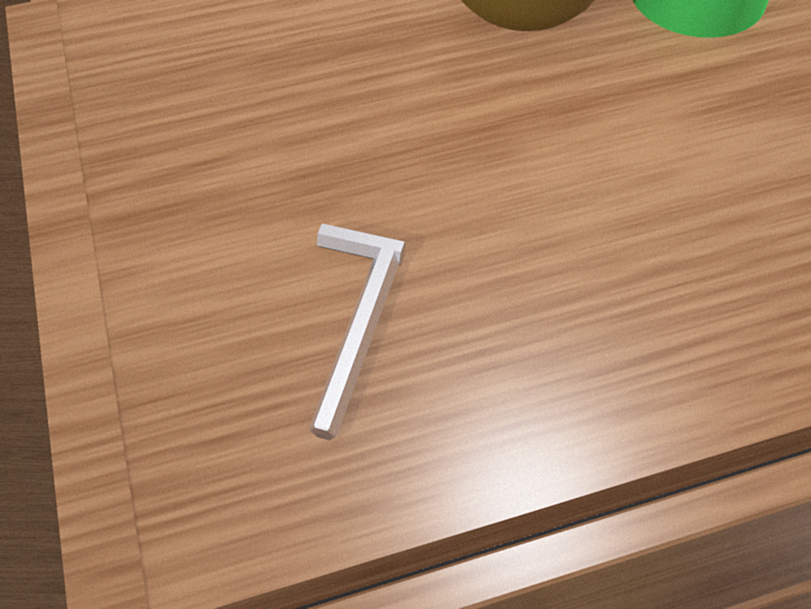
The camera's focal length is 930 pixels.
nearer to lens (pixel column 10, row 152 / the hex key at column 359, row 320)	the hex key at column 359, row 320
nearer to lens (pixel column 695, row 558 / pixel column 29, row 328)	pixel column 695, row 558
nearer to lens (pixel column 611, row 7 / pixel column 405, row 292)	pixel column 405, row 292
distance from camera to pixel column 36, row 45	11.9 in
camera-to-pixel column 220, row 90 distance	11.5 in
